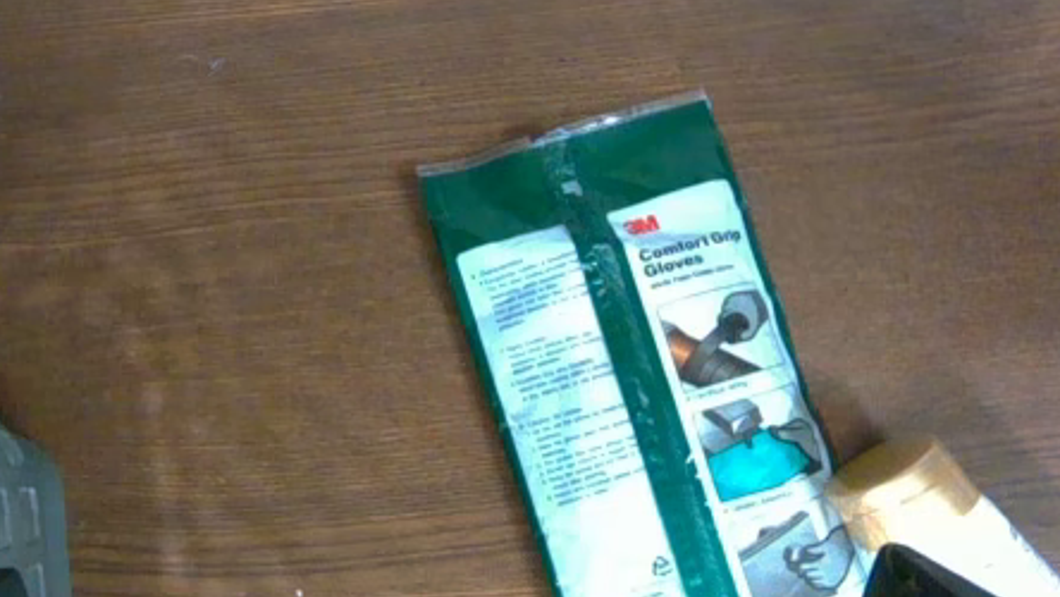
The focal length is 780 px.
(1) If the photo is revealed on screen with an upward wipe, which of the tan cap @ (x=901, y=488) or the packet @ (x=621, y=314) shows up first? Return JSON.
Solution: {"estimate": "the tan cap"}
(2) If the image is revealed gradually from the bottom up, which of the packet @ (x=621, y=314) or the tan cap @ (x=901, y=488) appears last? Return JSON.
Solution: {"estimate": "the packet"}
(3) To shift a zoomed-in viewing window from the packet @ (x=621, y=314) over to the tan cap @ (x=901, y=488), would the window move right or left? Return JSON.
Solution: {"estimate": "right"}
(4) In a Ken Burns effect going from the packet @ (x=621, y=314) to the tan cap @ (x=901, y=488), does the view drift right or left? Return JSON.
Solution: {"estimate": "right"}
